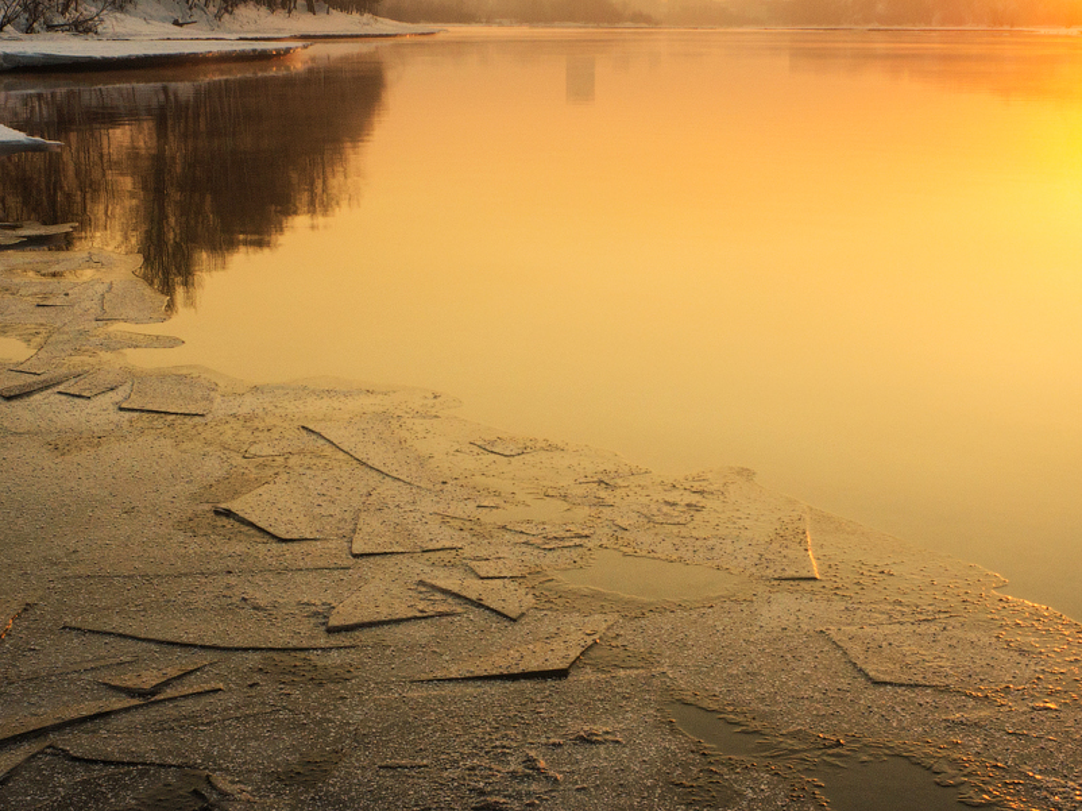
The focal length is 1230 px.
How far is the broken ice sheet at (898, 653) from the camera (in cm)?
288.5
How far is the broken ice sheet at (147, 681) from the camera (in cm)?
277.7
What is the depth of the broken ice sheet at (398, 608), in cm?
312.5
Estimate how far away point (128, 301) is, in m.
6.430
